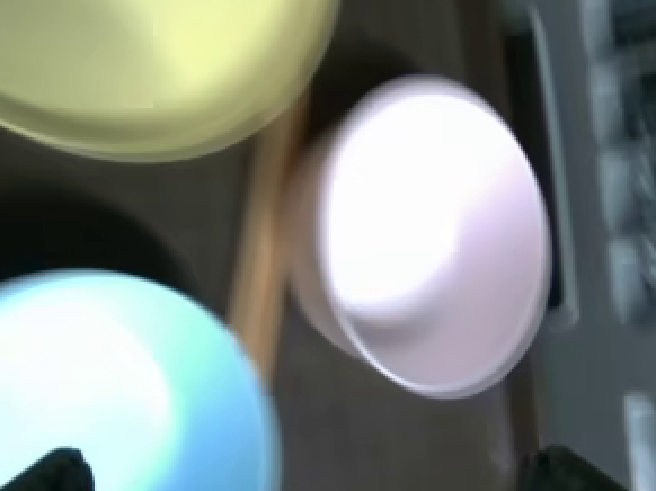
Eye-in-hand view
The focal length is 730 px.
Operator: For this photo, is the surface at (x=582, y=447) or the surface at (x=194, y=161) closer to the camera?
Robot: surface at (x=194, y=161)
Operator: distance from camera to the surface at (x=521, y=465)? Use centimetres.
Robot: 37.1
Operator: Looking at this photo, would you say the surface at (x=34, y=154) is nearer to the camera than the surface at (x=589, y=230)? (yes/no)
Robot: yes
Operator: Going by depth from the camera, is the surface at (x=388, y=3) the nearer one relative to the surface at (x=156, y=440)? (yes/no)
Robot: no
